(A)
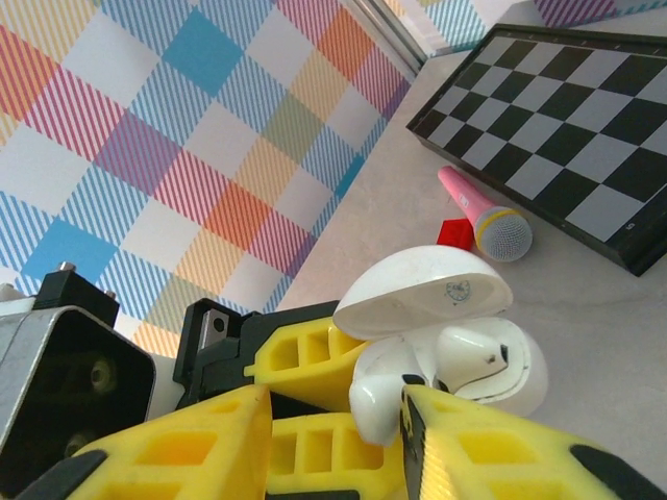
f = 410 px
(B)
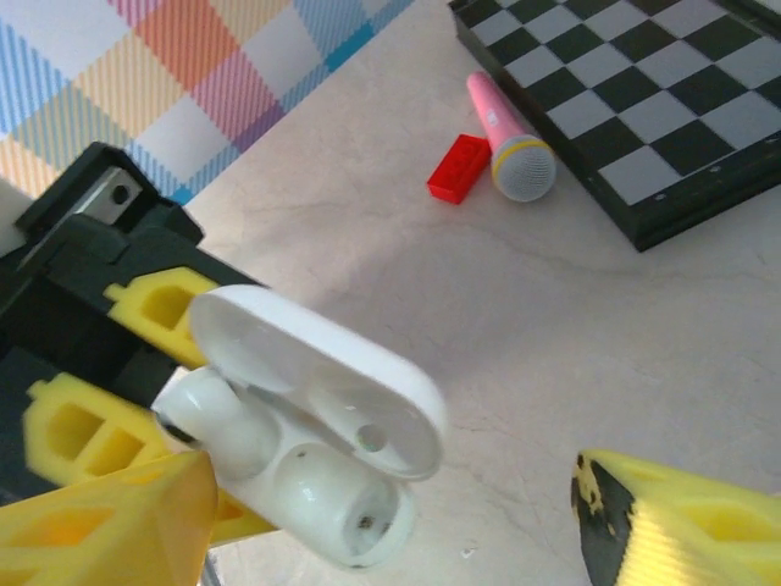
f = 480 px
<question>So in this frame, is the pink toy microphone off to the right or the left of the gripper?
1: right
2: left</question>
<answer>1</answer>
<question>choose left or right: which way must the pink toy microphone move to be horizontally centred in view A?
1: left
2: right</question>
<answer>1</answer>
